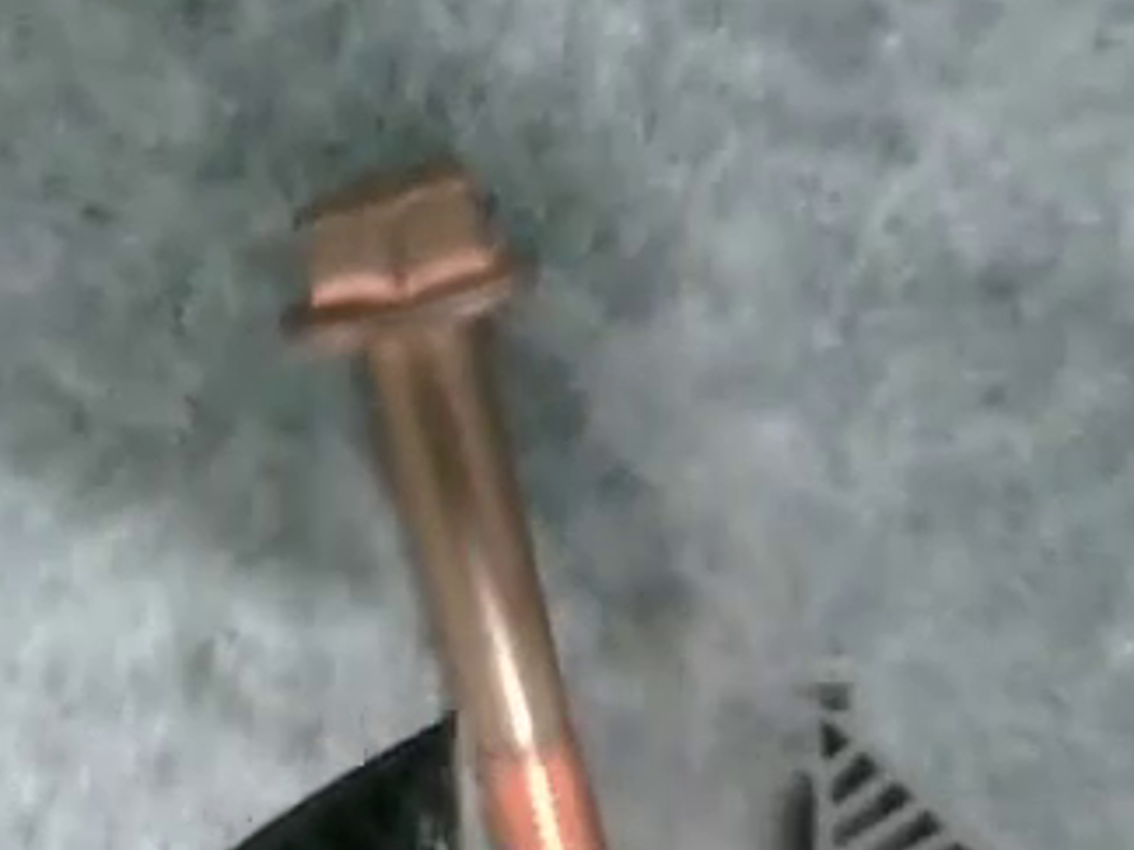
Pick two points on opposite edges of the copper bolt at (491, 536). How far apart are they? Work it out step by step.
Actual size: about 6.1 cm
Endpoints: (359, 183), (604, 838)
Size in pixels = sqrt((604 - 359)^2 + (838 - 183)^2) = 699 px
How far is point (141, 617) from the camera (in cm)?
13.7
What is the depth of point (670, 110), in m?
0.128
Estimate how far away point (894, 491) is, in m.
0.137
